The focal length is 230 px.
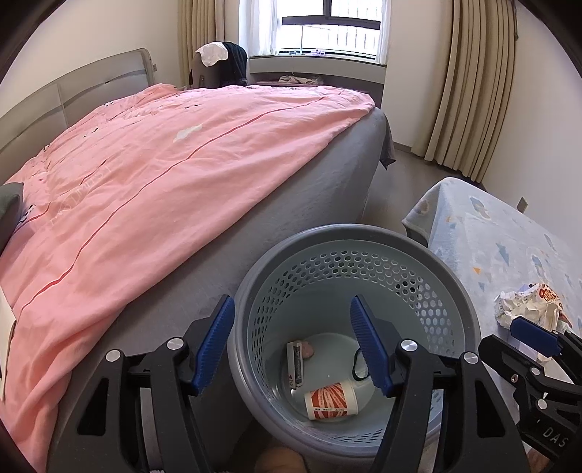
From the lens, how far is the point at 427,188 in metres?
1.336

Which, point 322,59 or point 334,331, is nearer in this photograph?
point 334,331

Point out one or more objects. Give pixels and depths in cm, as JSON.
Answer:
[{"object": "red-and-white paper cup", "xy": [331, 399], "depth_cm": 28.1}, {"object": "pink cover", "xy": [145, 188], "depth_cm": 23.2}, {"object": "grey perforated trash basket", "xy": [448, 291], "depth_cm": 21.7}]

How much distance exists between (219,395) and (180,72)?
2942mm

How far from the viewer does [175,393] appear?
0.156ft

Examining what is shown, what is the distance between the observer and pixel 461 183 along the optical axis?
17.67 inches

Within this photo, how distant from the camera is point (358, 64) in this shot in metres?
1.542

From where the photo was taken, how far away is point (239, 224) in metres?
0.258

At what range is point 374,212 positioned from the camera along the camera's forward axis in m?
1.110

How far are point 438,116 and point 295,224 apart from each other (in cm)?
178.4

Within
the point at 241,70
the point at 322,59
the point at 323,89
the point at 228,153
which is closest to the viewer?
the point at 228,153

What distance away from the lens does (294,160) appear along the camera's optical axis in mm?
339

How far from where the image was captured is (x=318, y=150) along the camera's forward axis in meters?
0.391

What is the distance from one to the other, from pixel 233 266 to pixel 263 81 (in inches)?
96.86

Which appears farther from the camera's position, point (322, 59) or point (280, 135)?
point (322, 59)

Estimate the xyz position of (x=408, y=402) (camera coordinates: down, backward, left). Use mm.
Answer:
(47, -44, -34)

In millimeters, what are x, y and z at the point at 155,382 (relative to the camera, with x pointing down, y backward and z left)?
(45, -50, 43)

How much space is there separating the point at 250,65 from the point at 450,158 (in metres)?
2.229
